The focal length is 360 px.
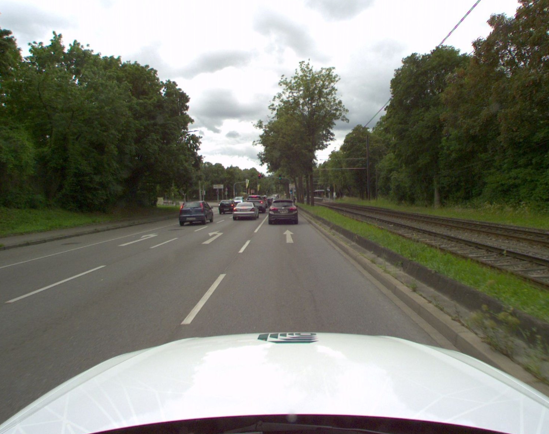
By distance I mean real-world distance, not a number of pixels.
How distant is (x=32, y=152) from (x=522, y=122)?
2906 centimetres

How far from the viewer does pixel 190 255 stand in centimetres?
1017

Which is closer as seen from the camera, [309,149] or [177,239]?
[177,239]

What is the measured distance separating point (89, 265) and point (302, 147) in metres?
32.6

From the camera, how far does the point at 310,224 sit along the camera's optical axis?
2062 centimetres

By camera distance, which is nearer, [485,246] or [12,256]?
[485,246]

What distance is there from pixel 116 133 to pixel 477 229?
25.4 meters

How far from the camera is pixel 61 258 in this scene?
10.5m

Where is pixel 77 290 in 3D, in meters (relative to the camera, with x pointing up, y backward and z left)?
(-1.25, -6.41, 3.43)

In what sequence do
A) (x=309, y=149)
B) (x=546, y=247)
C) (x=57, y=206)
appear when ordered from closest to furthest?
(x=546, y=247) < (x=57, y=206) < (x=309, y=149)

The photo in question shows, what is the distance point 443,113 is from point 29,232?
1145 inches

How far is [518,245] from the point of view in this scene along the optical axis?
11150 mm

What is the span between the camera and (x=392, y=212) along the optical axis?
3382 centimetres

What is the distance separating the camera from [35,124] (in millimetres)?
27065

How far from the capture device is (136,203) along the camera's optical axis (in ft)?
125

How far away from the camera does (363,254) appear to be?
8.88m

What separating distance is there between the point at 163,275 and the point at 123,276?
804 mm

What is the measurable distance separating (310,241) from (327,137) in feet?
108

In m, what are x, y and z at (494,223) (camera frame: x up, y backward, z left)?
(-0.30, -18.00, -11.21)

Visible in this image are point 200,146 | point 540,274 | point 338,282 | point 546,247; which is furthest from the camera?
point 200,146

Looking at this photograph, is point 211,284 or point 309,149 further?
point 309,149

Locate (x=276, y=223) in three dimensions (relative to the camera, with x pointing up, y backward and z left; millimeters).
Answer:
(-339, -22918, -129)

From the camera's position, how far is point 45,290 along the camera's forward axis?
6.52m
